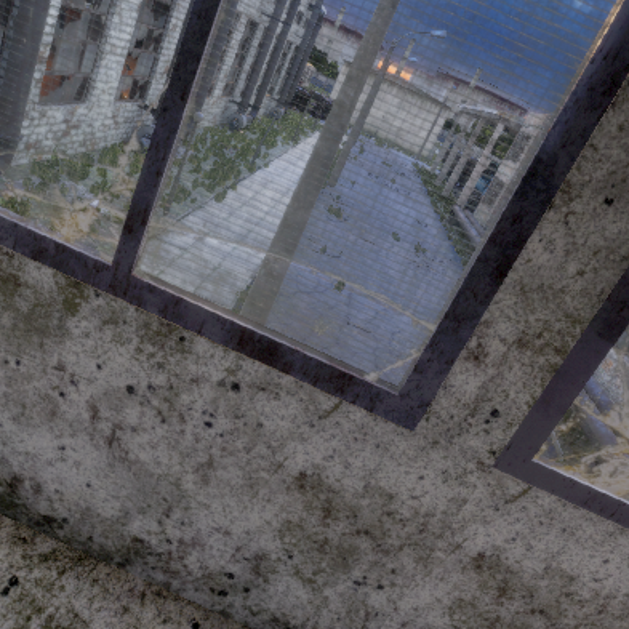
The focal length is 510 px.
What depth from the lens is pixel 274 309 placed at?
13.8m

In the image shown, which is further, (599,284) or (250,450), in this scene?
(250,450)

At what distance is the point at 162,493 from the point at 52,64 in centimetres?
2199

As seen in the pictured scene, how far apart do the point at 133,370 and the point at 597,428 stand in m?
13.9

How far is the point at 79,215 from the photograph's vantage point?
13723 millimetres

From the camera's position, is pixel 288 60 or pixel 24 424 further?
pixel 288 60

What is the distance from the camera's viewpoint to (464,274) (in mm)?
1112

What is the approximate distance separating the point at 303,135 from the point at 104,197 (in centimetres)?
3117

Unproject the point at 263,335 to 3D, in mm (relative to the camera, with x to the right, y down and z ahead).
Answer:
(-120, 40, 1217)

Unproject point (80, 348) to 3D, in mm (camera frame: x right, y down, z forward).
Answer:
(-579, 74, 1288)

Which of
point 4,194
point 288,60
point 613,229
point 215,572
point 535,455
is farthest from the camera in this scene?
point 288,60

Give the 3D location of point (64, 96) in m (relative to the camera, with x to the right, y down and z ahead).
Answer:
(-10.11, -8.85, 19.58)

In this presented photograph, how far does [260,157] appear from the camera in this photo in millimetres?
29118

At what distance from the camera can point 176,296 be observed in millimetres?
1204

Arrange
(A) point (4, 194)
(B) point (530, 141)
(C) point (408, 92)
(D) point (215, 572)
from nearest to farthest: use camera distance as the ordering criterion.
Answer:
(D) point (215, 572), (A) point (4, 194), (B) point (530, 141), (C) point (408, 92)

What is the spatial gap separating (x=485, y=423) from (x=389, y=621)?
2.20 feet

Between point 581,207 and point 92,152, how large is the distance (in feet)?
66.4

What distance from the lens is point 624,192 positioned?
98 cm

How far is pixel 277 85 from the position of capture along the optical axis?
4522 centimetres

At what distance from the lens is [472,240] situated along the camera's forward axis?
28.0 metres

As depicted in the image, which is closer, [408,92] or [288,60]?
[288,60]

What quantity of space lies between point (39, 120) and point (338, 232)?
40.4 ft

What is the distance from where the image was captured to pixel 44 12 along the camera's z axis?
1074 cm
